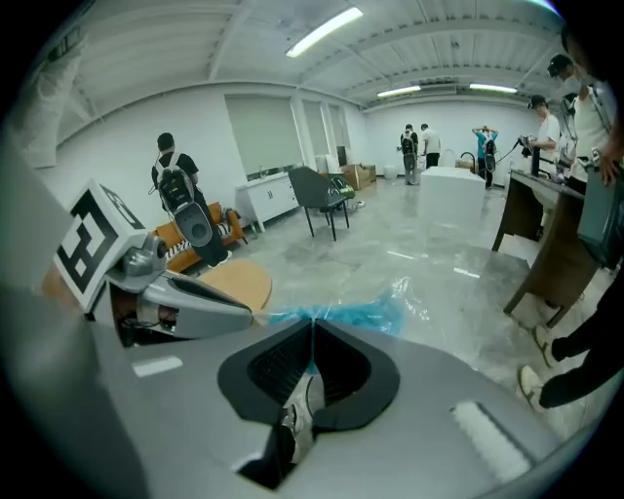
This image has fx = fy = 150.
Give the range difference of the surface at (285, 120) relative to the surface at (225, 250). In cm, please. Round it. Answer in JSON.
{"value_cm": 86}
Give the range difference of the surface at (361, 186) relative to the surface at (283, 113). In cm, please. Round it. Answer in JSON.
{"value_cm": 120}
what is distance of the surface at (318, 277) to the camera
In cm, please. Round it. Answer in JSON.
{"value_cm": 116}
Where along the depth axis is the surface at (427, 254), counting from the camera? In cm, please. Round it. Answer in JSON.
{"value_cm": 108}
Is it more than 80 centimetres from the camera to the surface at (435, 242)? Answer in JSON.
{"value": true}
